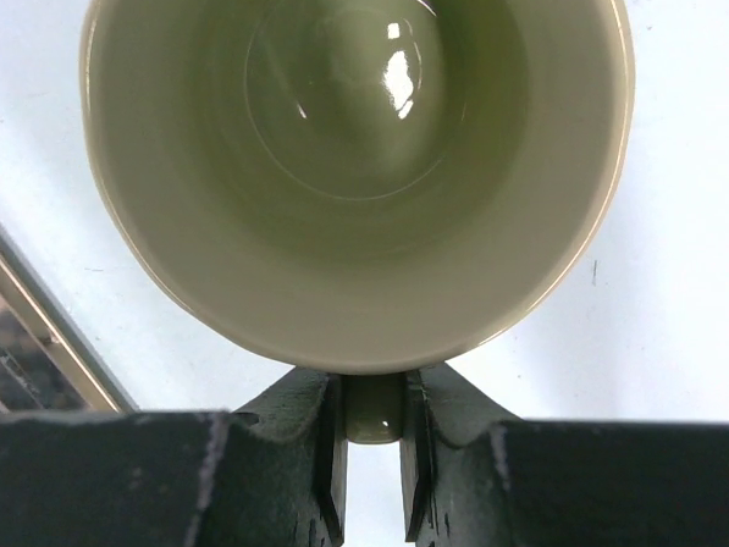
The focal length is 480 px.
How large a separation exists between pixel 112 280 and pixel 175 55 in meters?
0.152

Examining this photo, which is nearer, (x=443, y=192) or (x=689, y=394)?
(x=443, y=192)

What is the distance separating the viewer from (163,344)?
23.7 centimetres

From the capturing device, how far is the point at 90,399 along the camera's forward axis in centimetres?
25.0

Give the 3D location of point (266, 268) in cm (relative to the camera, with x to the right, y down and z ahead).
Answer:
(-2.1, -0.1, 10.4)

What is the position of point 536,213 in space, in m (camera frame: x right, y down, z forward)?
(0.034, -0.012, 0.094)

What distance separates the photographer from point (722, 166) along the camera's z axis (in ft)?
0.628

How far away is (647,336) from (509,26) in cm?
18.4

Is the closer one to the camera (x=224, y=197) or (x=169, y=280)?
(x=169, y=280)

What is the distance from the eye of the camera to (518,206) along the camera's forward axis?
0.329ft

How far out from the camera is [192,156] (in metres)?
0.106

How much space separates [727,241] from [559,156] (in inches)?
6.57

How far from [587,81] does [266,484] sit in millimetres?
84

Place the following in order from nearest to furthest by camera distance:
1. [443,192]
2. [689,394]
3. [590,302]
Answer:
[443,192] < [590,302] < [689,394]

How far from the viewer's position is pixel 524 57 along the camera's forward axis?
0.103 metres

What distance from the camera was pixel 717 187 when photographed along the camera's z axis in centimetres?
19.5

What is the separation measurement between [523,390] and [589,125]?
7.32 inches

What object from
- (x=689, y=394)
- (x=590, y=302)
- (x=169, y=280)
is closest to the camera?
(x=169, y=280)

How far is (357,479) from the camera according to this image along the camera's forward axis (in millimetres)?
276

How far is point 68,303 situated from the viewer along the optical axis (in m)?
0.227

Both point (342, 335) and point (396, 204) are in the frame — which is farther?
point (396, 204)

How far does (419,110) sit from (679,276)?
0.151 metres

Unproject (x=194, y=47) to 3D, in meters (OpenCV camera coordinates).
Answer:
(-0.038, -0.051, 0.107)
